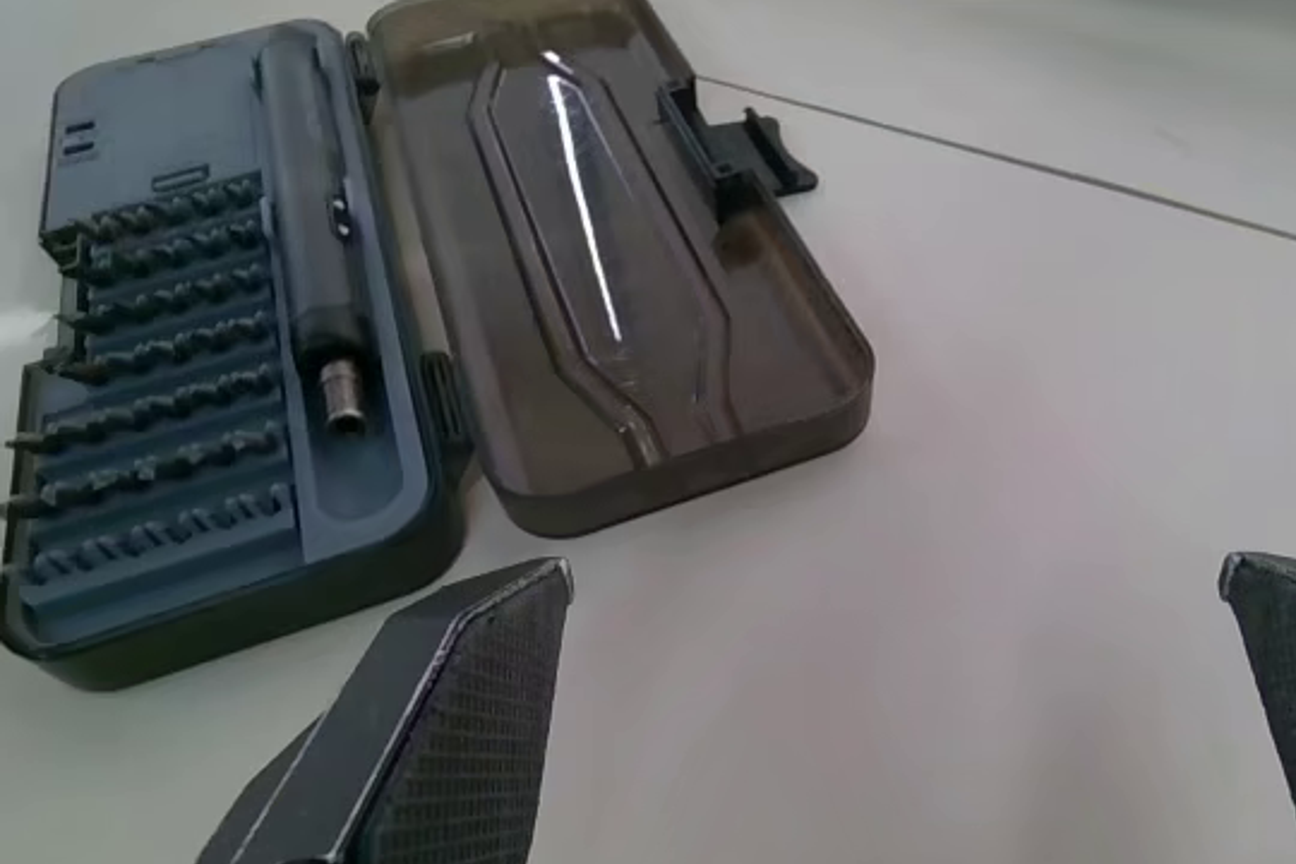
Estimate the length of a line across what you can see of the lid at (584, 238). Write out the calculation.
Actual size ~ 9.7 cm
Opposite edges: (436, 287), (801, 168)
Size in the image = sqrt((801 - 436)**2 + (287 - 168)**2) = 384 px
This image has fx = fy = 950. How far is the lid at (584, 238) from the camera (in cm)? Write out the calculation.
Distance = focal length * actual size / size in the image = 950 * 9.7 / 384 = 24.0 cm
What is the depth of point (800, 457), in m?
0.192
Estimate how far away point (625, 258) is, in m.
0.225
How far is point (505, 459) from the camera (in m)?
0.192
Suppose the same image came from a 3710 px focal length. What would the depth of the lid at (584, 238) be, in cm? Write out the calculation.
Distance = focal length * actual size / size in the image = 3710 * 9.7 / 384 = 93.7 cm
